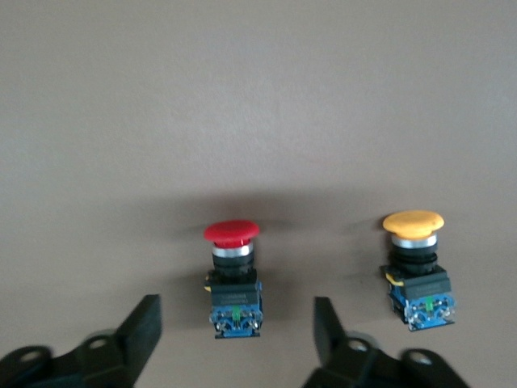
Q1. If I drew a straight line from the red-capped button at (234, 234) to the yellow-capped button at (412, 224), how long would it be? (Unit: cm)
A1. 12.2 centimeters

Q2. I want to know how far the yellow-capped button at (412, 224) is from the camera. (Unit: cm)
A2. 21.3 centimeters

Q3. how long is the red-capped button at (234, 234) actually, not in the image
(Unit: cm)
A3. 3.7 centimeters

